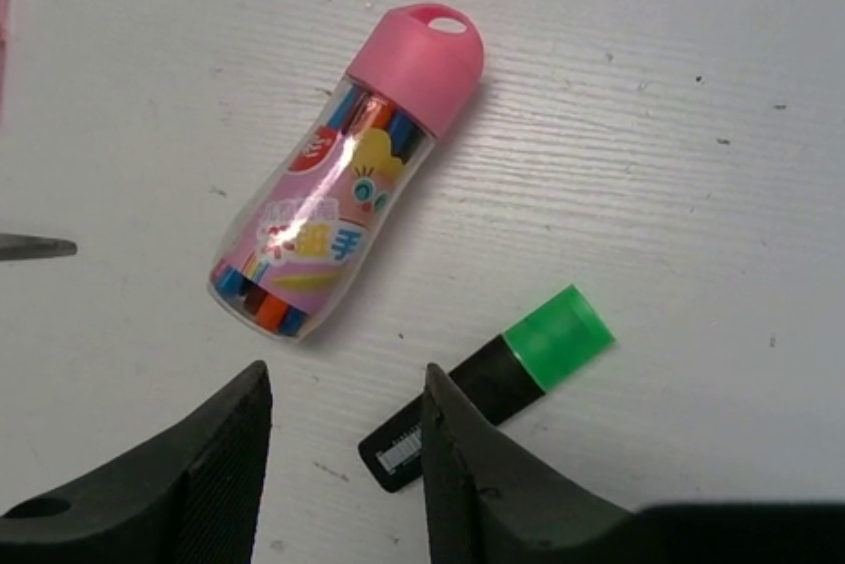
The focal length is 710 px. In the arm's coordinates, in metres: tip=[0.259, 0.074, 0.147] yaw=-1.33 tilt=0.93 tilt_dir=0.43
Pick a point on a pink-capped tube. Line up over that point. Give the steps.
Pink-capped tube: pixel (338, 210)
Spot straight below the gripper: (441, 349)
Offset right in the picture ≈ -0.031 m
Offset up in the picture ≈ 0.050 m
Picture right, in the arm's axes = (cos(yaw), sin(yaw)) = (cos(-1.33), sin(-1.33)) = (0.238, -0.971)
Picture up, in the arm's axes = (-sin(yaw), cos(yaw)) = (0.971, 0.238)
Move = offset right × picture right + offset up × picture up = -0.031 × (0.238, -0.971) + 0.050 × (0.971, 0.238) = (0.041, 0.042) m
New position = tip + move = (0.259, 0.074) + (0.041, 0.042) = (0.300, 0.116) m
Length of the move = √(0.041² + 0.042²) = 0.059 m
Already lined up (within 0.02 m)? 0.059 ≥ 0.02, so no
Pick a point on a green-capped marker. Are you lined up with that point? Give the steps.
Green-capped marker: pixel (509, 372)
Spot straight below the gripper: (441, 349)
Offset right in the picture ≈ 0.027 m
Offset up in the picture ≈ -0.008 m
Picture right, in the arm's axes = (cos(yaw), sin(yaw)) = (cos(-1.33), sin(-1.33)) = (0.238, -0.971)
Picture up, in the arm's axes = (-sin(yaw), cos(yaw)) = (0.971, 0.238)
Move = offset right × picture right + offset up × picture up = 0.027 × (0.238, -0.971) + (-0.008) × (0.971, 0.238) = (-0.001, -0.028) m
New position = tip + move = (0.259, 0.074) + (-0.001, -0.028) = (0.258, 0.046) m
Length of the move = √((-0.001)² + (-0.028)²) = 0.028 m
Lined up (within 0.02 m)? 0.028 ≥ 0.02, so no
